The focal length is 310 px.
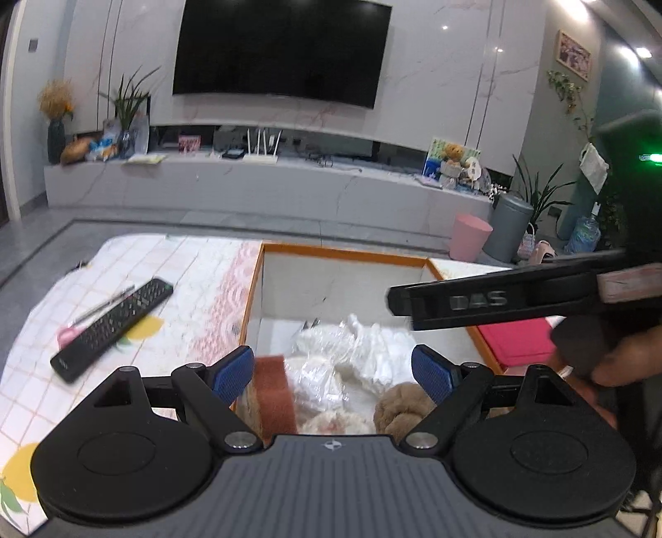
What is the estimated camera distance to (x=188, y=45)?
1238 mm

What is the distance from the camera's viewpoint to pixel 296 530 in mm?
39

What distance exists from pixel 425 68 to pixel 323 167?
0.907 metres

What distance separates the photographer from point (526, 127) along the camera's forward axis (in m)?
1.710

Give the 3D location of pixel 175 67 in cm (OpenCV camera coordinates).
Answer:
(-89.7, -119.6, 130.3)

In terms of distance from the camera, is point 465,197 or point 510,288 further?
point 465,197

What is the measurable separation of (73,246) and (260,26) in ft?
4.964

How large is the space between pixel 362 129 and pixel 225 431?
1.909 m

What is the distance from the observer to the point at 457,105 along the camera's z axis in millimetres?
1639

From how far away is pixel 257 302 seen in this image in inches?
13.06

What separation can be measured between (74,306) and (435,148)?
6.484ft

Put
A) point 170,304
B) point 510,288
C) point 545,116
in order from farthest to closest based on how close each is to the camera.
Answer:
point 545,116, point 170,304, point 510,288

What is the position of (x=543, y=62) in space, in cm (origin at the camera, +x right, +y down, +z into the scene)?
(151.8, -153.9, 141.4)

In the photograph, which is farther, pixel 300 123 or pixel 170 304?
pixel 300 123

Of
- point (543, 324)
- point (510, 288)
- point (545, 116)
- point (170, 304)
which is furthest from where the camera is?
point (545, 116)

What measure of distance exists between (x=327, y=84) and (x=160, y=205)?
118.7 cm

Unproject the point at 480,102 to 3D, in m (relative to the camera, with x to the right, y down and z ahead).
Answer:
(0.967, -1.140, 1.622)

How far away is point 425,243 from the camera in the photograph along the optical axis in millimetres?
1740

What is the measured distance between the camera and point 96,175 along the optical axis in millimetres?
1434

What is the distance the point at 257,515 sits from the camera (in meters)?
0.041

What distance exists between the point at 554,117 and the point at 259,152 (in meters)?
2.151

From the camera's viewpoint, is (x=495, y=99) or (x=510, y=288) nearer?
(x=510, y=288)

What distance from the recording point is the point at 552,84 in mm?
1501
